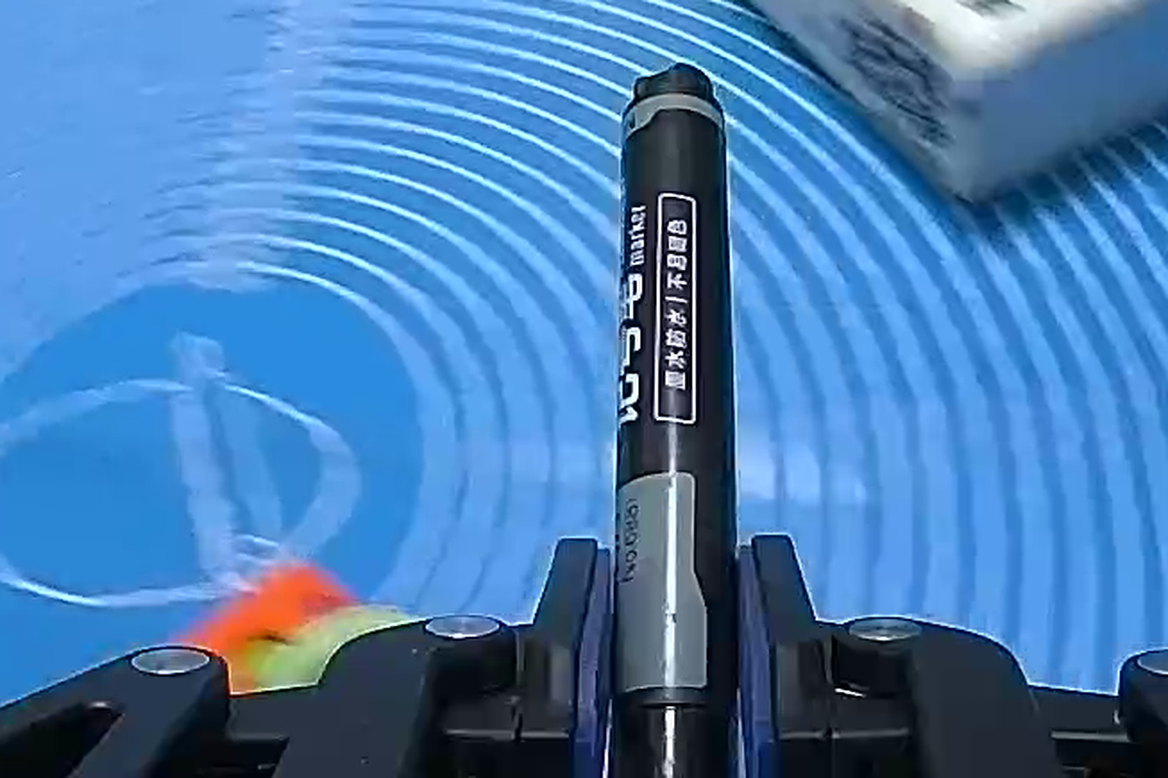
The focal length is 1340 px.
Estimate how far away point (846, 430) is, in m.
0.293
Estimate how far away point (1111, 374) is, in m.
0.298
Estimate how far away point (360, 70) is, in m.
0.392
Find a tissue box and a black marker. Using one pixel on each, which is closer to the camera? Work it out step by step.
Tissue box: at (997, 56), depth ≈ 30.4 cm
Black marker: at (668, 775), depth ≈ 11.1 cm
Comparison: 11.1 < 30.4
Answer: black marker
